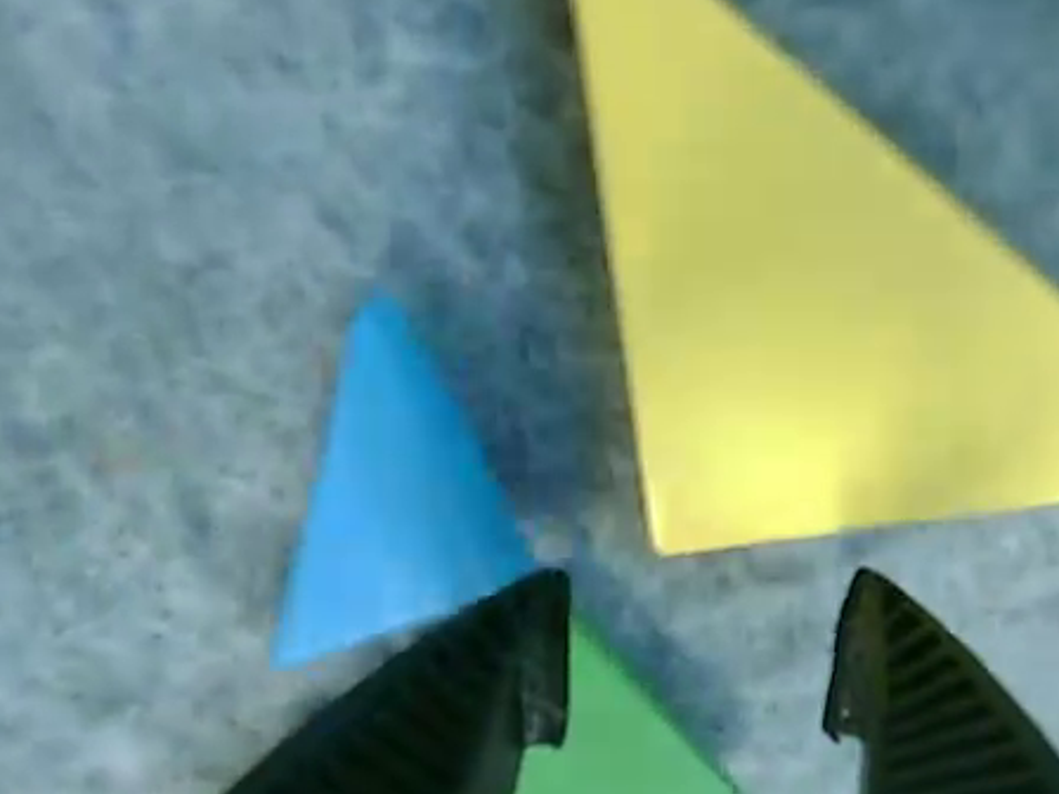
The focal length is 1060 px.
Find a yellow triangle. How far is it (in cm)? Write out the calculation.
Location: (849, 360)
Edges: (643, 486), (918, 168)
Apparent span = sqrt((918 - 643)**2 + (486 - 168)**2) = 420 px
Real span ~ 4.3 cm
Distance from the camera = focal length * real span / apparent span = 1060 * 4.3 / 420 = 10.9 cm
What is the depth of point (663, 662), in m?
0.138
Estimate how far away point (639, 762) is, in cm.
13.1
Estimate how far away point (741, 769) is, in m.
0.146
